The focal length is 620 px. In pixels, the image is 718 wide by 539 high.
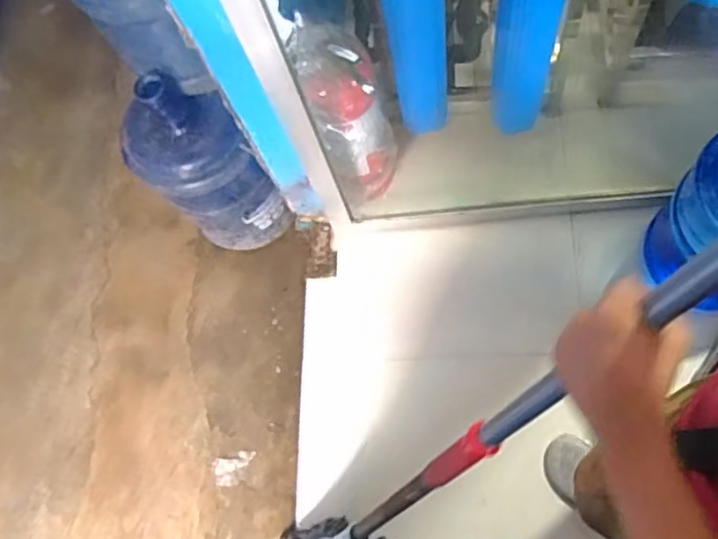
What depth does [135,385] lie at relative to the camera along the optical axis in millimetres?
1394

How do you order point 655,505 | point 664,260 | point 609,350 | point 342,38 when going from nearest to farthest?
point 655,505 < point 609,350 < point 342,38 < point 664,260

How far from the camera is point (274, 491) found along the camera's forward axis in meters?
1.283

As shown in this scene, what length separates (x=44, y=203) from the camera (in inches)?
61.83

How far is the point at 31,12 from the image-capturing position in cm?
167.8

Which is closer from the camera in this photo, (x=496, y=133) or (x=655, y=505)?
(x=655, y=505)

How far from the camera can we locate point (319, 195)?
1.256 m

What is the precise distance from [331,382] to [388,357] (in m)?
0.126

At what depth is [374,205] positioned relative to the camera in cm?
134.5

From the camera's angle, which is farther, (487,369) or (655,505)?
(487,369)

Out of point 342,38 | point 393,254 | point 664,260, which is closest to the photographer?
point 342,38

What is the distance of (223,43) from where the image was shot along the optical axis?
86.5cm

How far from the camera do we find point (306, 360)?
4.323 ft

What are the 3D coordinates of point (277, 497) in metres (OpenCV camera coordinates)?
(-0.158, 0.459, 1.277)

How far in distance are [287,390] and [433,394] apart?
318mm

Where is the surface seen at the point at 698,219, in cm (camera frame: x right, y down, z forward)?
(60.4, -8.8, 104.5)

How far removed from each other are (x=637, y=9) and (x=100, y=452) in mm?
1534

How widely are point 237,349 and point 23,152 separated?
727 millimetres

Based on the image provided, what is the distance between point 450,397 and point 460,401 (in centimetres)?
2.3

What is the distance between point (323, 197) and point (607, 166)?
24.16 inches

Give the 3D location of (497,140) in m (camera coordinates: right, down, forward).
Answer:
(0.318, -0.291, 1.390)

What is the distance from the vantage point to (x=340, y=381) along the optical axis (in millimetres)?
1275

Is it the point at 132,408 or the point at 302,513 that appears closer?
the point at 302,513
